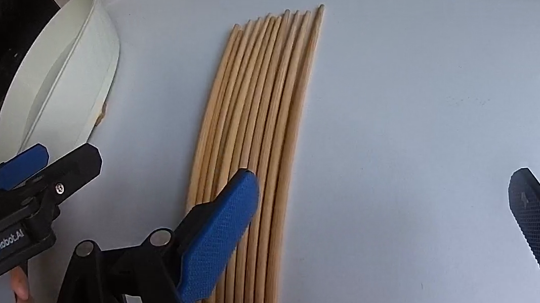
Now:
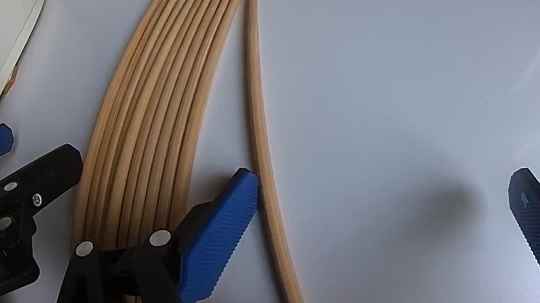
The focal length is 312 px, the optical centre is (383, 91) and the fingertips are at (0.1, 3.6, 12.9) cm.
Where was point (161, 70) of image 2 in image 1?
[246, 101]
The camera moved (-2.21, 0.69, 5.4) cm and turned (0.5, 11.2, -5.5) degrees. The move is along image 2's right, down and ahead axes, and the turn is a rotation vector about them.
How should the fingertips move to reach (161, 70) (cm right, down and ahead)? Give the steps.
Match in image 1: (246, 101)
Lens distortion: too large to triangulate
Depth ≈ 13.4 cm
Right of the camera ≈ -11.7 cm
Down from the camera ≈ -1.1 cm
From the fingertips = (right, down, depth) - fingertips = (-11.7, -1.1, 13.4) - (0.1, 3.6, 12.9) = (-11.8, -4.7, 0.5) cm
Would closing now pinch that exact spot? no
